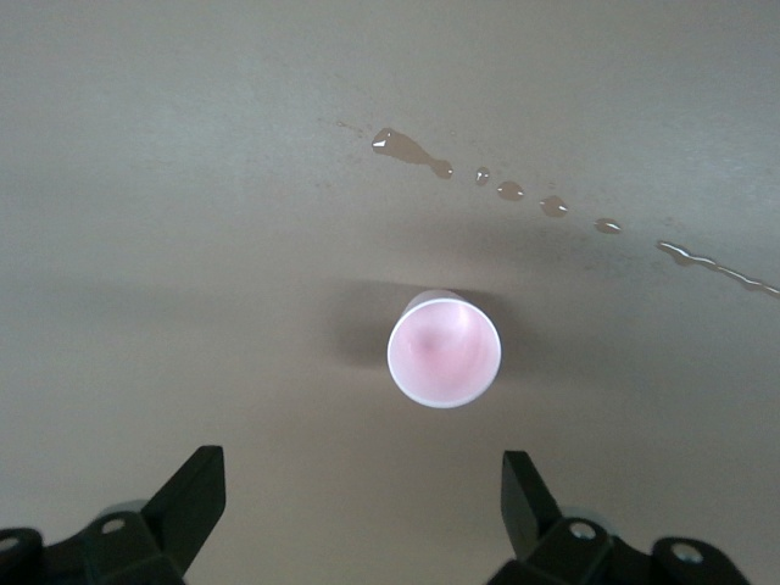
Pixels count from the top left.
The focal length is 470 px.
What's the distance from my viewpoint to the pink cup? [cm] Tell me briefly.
I'd say 40.4cm.
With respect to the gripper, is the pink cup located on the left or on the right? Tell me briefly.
I'm going with right.
